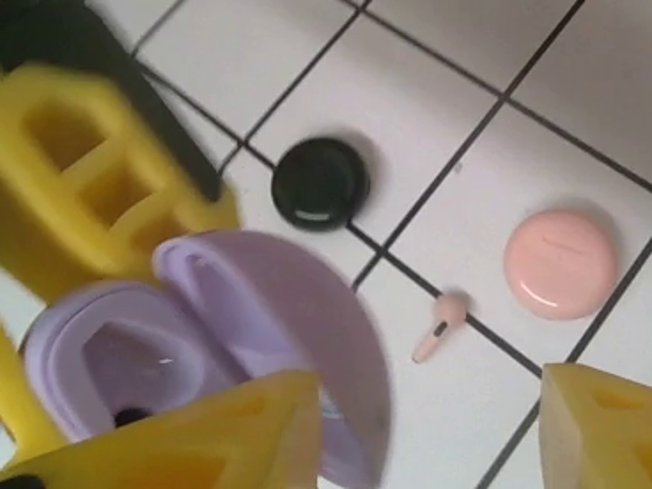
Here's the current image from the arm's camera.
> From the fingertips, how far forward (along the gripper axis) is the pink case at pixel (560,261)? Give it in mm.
182mm
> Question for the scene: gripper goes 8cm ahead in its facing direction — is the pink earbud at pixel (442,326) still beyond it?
yes
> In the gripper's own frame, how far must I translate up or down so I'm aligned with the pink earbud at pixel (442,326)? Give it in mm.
138mm down
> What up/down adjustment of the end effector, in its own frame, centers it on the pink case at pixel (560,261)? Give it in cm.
10.8cm down
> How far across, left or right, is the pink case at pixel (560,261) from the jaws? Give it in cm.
6.1cm right
